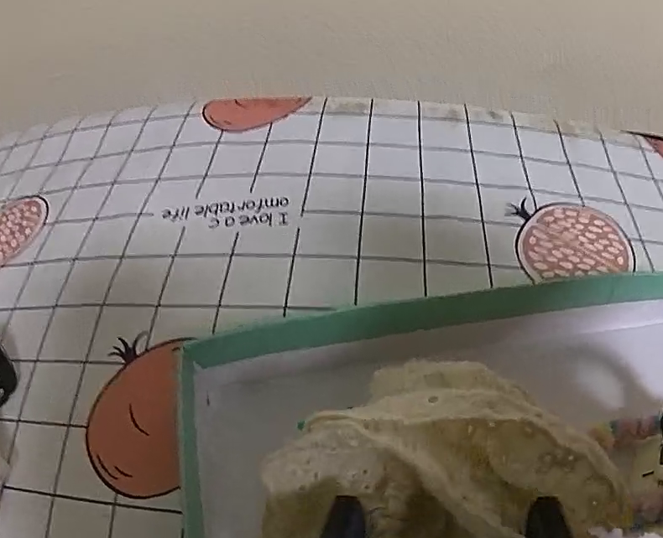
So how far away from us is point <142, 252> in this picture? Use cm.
About 24.5 cm.

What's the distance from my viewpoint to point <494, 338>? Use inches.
About 7.5 in.

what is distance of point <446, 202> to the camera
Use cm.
About 25.6 cm.

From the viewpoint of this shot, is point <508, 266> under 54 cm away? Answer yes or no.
Yes.

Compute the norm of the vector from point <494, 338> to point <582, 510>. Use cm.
About 9.7 cm.

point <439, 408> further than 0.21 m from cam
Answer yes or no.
No.

